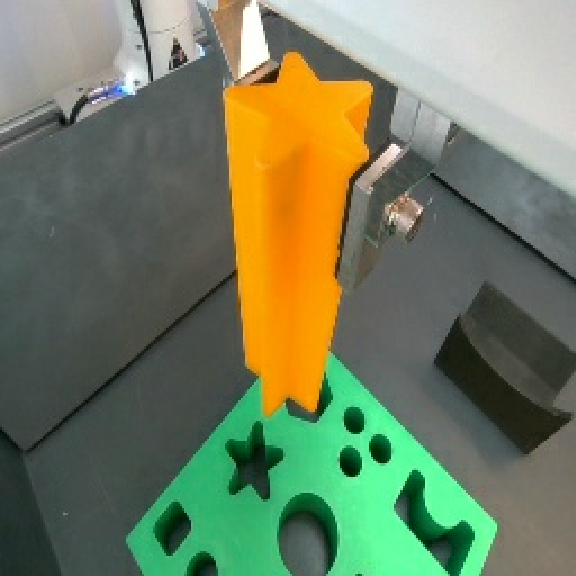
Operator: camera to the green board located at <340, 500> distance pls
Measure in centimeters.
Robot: That's 31.4 centimetres.
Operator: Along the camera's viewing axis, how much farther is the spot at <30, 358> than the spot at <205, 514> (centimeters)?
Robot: That's about 6.5 centimetres.
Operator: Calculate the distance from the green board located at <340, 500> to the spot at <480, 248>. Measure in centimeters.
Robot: Best guess: 37.3 centimetres.
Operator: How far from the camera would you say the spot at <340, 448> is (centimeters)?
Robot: That's 33.5 centimetres.
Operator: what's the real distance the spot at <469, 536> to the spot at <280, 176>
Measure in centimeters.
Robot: 31.8 centimetres or so.
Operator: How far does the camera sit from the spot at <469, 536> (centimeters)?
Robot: Close to 30.7 centimetres.
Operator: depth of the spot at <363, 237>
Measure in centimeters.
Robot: It's about 11.9 centimetres away.
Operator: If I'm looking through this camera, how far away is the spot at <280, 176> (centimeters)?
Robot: That's 11.5 centimetres.
